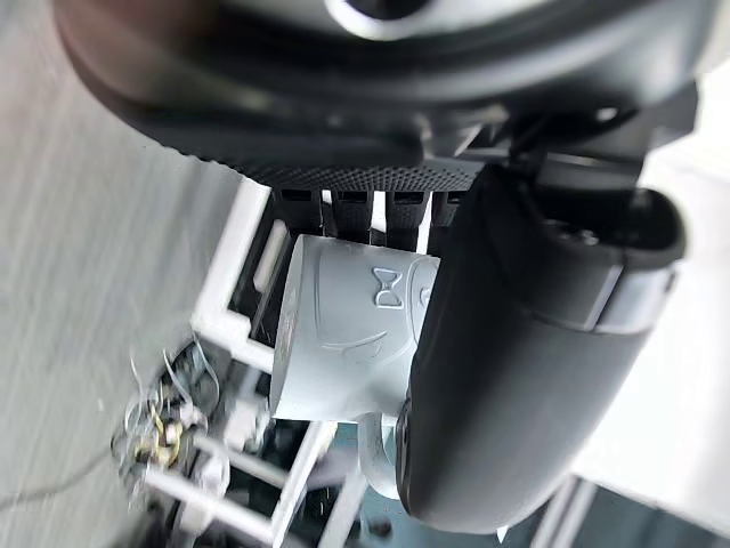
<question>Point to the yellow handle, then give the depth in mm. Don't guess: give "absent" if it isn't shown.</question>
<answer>absent</answer>
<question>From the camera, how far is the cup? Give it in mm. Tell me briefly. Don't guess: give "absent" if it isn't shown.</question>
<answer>About 106mm.</answer>
